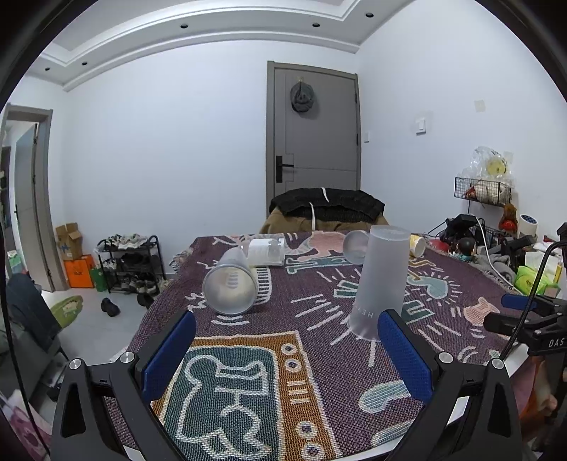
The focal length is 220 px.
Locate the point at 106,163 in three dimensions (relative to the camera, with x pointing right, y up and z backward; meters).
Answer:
(-1.722, 0.798, -1.462)

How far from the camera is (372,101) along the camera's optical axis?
4.913 feet

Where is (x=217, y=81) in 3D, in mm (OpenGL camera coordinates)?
(-602, 1458, -1458)

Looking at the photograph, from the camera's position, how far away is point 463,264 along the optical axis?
0.478 meters

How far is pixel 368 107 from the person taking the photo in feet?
5.211

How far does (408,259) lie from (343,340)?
0.143 m

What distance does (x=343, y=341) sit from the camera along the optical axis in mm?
277

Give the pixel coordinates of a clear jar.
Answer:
(266, 252)

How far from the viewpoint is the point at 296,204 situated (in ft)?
2.958

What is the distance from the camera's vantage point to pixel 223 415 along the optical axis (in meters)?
0.164

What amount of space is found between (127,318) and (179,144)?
1.515m

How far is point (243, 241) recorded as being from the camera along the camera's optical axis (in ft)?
2.109

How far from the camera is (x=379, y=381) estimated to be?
20.2cm

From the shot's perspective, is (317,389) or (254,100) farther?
(254,100)

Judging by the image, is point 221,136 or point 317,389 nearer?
point 317,389

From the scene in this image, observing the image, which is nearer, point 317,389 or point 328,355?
point 317,389

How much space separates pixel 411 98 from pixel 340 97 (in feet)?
2.710

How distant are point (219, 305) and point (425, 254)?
61.9 cm
